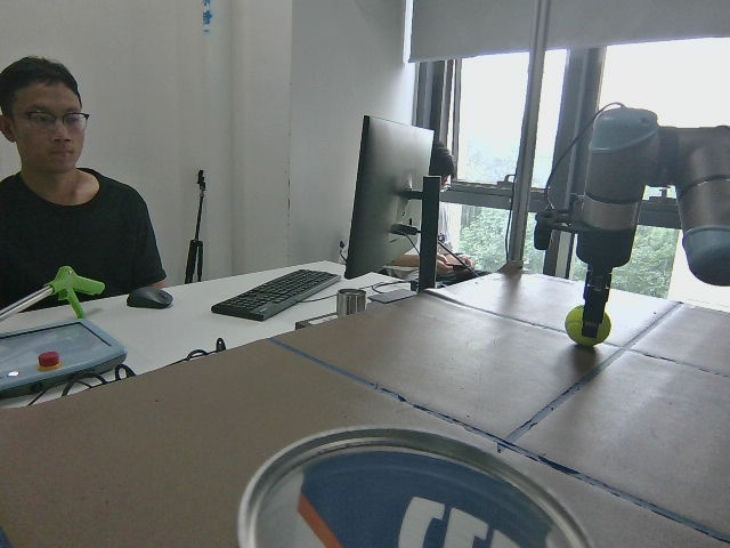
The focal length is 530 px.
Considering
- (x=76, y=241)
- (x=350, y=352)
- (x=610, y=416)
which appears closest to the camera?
(x=610, y=416)

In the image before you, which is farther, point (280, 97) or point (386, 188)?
point (280, 97)

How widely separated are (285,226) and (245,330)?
1.403 metres

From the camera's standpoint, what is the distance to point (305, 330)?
85.6 cm

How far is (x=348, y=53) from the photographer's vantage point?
2.565 m

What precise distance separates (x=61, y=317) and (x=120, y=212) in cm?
40.5

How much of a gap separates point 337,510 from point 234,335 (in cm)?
70.5

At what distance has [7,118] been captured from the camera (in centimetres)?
124.7

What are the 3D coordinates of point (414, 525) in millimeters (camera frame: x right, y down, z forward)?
(39, 198, 423)

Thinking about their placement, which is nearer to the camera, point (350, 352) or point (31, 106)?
point (350, 352)

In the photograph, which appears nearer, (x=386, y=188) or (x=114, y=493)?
(x=114, y=493)

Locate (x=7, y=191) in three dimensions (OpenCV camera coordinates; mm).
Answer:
(-875, -210, 1291)

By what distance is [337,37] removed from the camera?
249.2 cm

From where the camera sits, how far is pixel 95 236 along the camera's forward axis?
1382 mm

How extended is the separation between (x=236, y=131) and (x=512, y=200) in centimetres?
167.3

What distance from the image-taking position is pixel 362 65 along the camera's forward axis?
8.735 feet

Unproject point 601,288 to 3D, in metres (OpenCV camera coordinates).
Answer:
(0.330, 0.016, 0.743)

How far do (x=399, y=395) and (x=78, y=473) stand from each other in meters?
0.346

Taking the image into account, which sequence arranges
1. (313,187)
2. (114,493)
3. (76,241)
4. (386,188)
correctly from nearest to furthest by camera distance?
(114,493)
(386,188)
(76,241)
(313,187)

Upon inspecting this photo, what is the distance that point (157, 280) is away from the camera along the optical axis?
151.6 centimetres

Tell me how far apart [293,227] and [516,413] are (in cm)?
200.0

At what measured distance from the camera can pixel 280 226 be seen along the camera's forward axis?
2.509 metres

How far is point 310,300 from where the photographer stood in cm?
136.0
